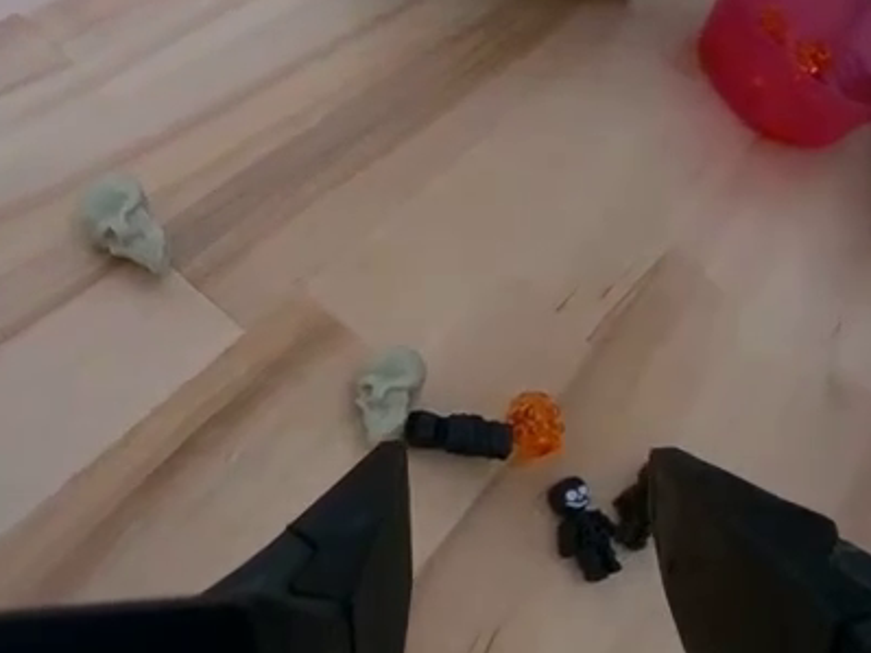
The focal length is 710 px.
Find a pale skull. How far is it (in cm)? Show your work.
Location: (387, 389)
Edges: (354, 396), (418, 396)
Apparent size = 418 - 354 = 64 px
True size: about 2.0 cm
Distance from the camera = focal length * true size / apparent size = 710 * 2.0 / 64 = 22.2 cm
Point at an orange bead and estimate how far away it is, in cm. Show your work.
Location: (535, 424)
Edges: (532, 391), (539, 456)
Apparent size = sqrt((539 - 532)^2 + (456 - 391)^2) = 65 px
True size: about 2.3 cm
Distance from the camera = focal length * true size / apparent size = 710 * 2.3 / 65 = 25.1 cm
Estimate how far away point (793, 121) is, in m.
0.37
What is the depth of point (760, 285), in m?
0.33
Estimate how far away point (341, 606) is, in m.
0.06
